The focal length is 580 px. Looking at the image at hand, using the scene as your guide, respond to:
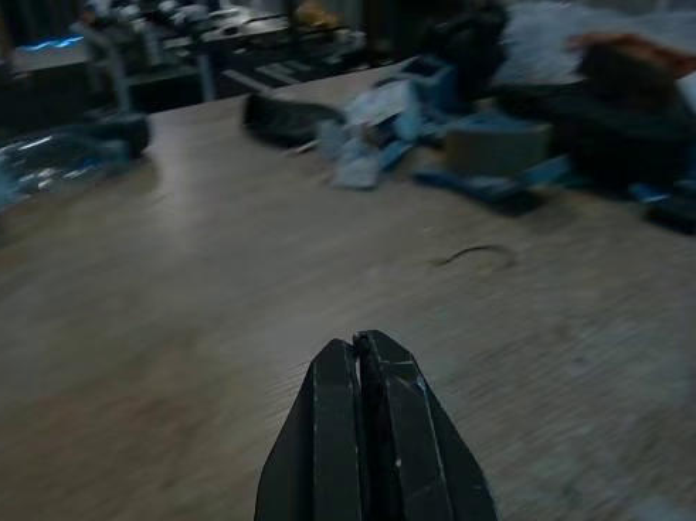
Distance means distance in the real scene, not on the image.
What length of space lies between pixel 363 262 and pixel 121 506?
20.1cm

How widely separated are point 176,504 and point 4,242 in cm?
29.0

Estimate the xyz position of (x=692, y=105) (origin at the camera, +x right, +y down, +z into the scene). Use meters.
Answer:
(0.247, -0.111, 0.433)

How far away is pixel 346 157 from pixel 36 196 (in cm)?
26.2

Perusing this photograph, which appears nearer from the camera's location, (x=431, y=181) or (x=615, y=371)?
(x=615, y=371)

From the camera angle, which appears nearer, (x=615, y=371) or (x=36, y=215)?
(x=615, y=371)

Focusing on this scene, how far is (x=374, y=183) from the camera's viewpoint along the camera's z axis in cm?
47.0

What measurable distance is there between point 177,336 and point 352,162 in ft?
0.764

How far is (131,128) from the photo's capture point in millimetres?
535

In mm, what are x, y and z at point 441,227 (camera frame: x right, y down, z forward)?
(63, -22, 401)

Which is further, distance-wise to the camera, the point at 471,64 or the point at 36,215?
the point at 471,64

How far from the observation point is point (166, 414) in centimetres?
25.5

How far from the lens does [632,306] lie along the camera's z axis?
0.314 meters

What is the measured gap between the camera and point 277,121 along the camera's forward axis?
58.2 cm

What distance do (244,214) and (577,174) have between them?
0.844 ft

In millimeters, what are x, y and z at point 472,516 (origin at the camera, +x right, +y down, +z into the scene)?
(15, 30, 68)

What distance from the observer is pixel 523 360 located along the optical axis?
0.919ft

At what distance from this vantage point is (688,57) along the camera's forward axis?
544 mm

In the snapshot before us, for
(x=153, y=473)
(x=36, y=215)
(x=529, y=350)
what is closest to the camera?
(x=153, y=473)

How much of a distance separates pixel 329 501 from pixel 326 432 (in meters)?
0.011

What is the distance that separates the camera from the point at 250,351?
0.957ft

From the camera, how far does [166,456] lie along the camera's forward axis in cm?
23.4

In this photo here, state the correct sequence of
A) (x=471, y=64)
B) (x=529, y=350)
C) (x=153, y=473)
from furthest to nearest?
(x=471, y=64) → (x=529, y=350) → (x=153, y=473)
